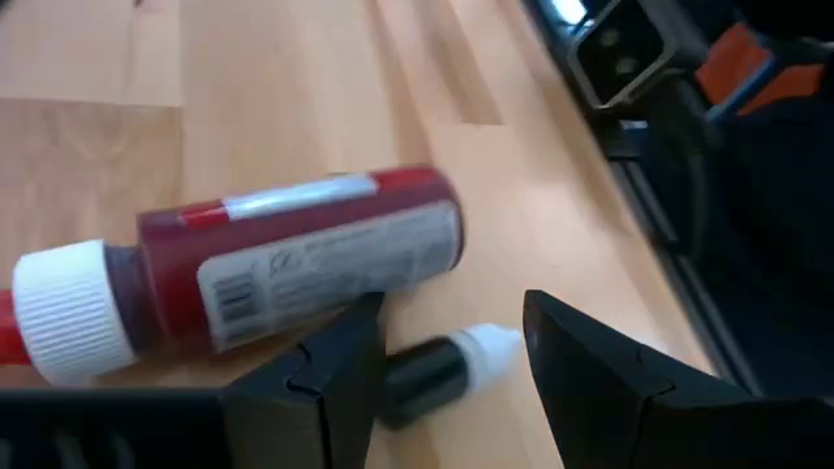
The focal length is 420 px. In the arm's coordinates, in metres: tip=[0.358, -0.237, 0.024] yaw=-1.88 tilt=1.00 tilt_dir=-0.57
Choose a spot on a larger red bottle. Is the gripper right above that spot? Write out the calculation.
Larger red bottle: at (273, 261)
Where the gripper would land: (439, 328)
Gap right in the picture ≈ -0.047 m
Gap up in the picture ≈ 0.002 m
Picture right, in the arm's axes = (cos(yaw), sin(yaw)) = (cos(-1.88), sin(-1.88)) = (-0.304, -0.953)
Picture up, in the arm's axes = (-sin(yaw), cos(yaw)) = (0.953, -0.304)
Move = gap right * picture right + gap up * picture up = -0.047 * (-0.304, -0.953) + 0.002 * (0.953, -0.304) = (0.016, 0.044) m
New position = tip + move = (0.358, -0.237) + (0.016, 0.044) = (0.374, -0.193) m
Length of the move = sqrt(0.016^2 + 0.044^2) = 0.047 m
Lined up (within 0.02 m)? 0.047 >= 0.02, so no
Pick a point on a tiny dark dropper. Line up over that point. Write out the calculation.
Tiny dark dropper: at (443, 368)
Where the gripper would land: (439, 328)
Gap right in the picture ≈ 0.000 m
Gap up in the picture ≈ -0.011 m
Picture right, in the arm's axes = (cos(yaw), sin(yaw)) = (cos(-1.88), sin(-1.88)) = (-0.304, -0.953)
Picture up, in the arm's axes = (-sin(yaw), cos(yaw)) = (0.953, -0.304)
Move = gap right * picture right + gap up * picture up = 0.000 * (-0.304, -0.953) + (-0.011) * (0.953, -0.304) = (-0.010, 0.003) m
New position = tip + move = (0.358, -0.237) + (-0.010, 0.003) = (0.348, -0.234) m
Length of the move = sqrt((-0.010)^2 + 0.003^2) = 0.010 m
Lined up before moving (within 0.02 m)? 0.010 < 0.02, so yes
